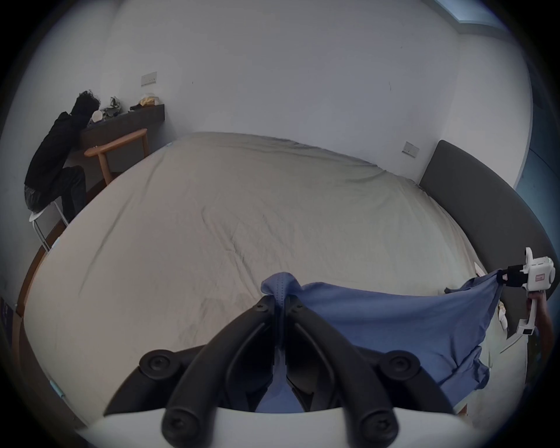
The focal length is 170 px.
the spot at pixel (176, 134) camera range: 102.4 cm.
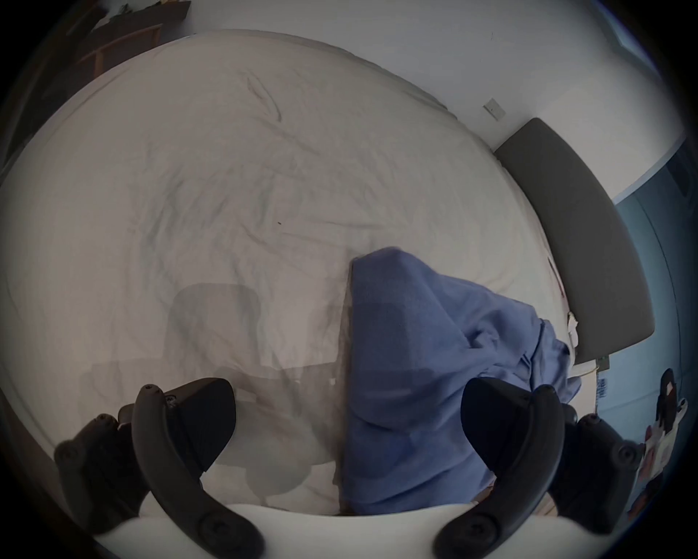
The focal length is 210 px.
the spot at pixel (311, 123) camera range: 18.7 cm.
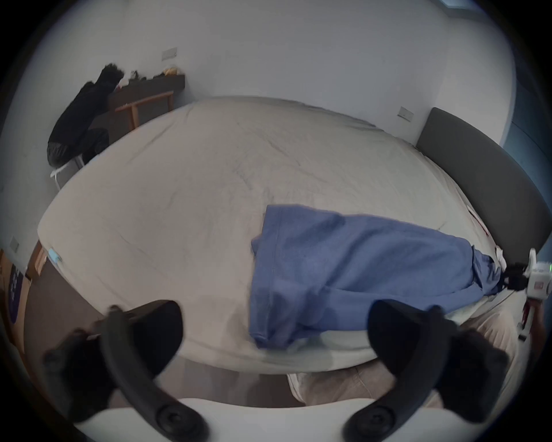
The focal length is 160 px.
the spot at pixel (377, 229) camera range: 21.9 cm.
